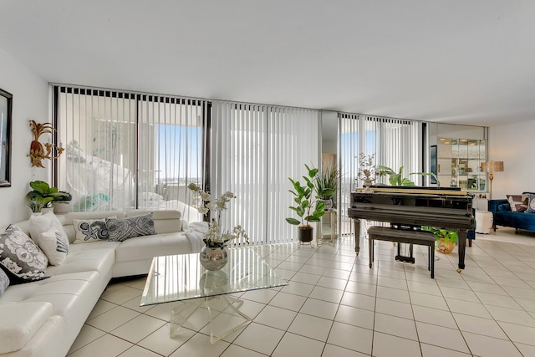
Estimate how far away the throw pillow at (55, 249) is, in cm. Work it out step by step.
Endpoints: (42, 232), (62, 264)
True size ≈ 34.3 cm
Size in the image = √((62 - 42)² + (264 - 232)²) = 38 px
Focal length ≈ 260 px
Distance from the camera = focal length × true size / size in the image = 260 × 34.3 / 38 = 234.7 cm
